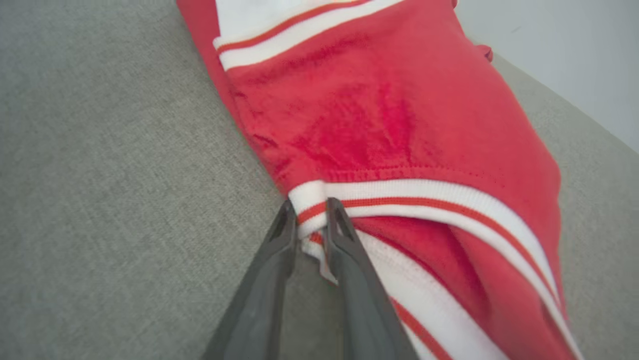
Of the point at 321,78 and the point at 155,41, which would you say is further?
the point at 155,41

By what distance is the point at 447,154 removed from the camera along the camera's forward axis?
8.6cm

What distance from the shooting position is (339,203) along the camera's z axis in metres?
0.089

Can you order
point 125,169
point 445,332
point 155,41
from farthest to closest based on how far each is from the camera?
point 155,41 → point 125,169 → point 445,332

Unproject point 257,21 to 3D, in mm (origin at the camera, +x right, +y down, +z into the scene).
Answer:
(-27, -79, 105)

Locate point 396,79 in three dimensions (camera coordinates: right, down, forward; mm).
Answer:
(32, -49, 99)

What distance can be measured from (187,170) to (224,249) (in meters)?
0.040

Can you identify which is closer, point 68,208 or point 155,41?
point 68,208

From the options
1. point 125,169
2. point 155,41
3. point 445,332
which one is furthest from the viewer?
point 155,41

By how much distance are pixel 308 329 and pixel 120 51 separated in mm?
173

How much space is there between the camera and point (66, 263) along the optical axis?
8.4cm

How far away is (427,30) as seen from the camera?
0.106 meters

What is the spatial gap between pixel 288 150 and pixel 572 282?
139 millimetres

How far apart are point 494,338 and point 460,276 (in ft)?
0.071

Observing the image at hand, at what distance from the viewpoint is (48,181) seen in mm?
96

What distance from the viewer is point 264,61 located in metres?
0.102

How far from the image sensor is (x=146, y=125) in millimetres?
111

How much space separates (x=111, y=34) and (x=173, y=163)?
0.345 feet

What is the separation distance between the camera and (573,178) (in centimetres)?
13.4

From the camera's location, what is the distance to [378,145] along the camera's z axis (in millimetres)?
96

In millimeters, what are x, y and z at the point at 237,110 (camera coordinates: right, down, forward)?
(-36, -39, 107)

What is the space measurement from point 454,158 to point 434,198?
0.016 m

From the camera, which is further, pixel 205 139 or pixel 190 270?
pixel 205 139
